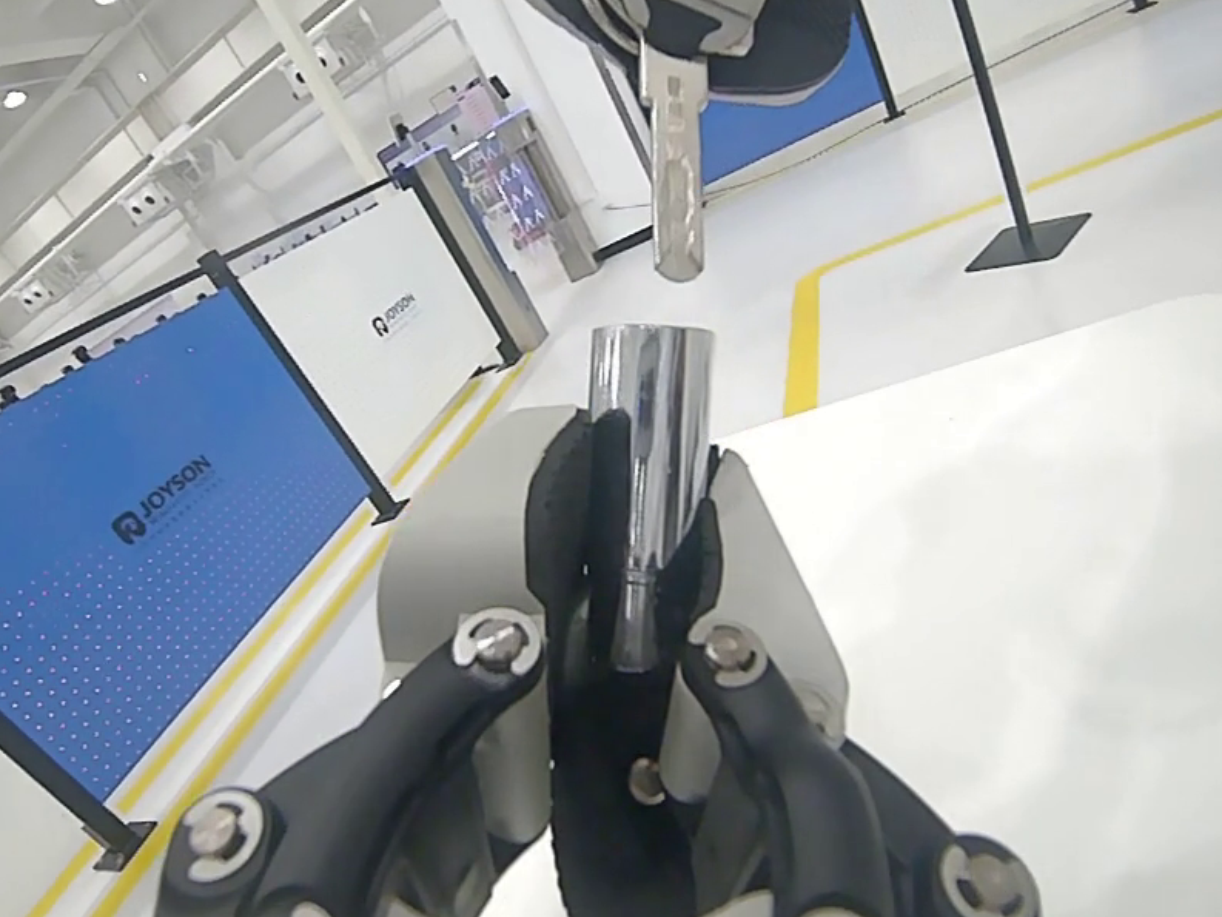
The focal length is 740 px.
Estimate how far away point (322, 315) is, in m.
3.030
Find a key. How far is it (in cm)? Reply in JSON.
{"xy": [678, 178], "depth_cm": 10.8}
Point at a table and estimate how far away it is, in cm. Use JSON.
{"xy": [1164, 649], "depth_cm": 34.3}
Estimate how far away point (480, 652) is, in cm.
7.9
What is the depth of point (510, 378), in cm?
394.3
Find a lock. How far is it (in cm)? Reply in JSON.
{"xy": [654, 389], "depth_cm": 10.5}
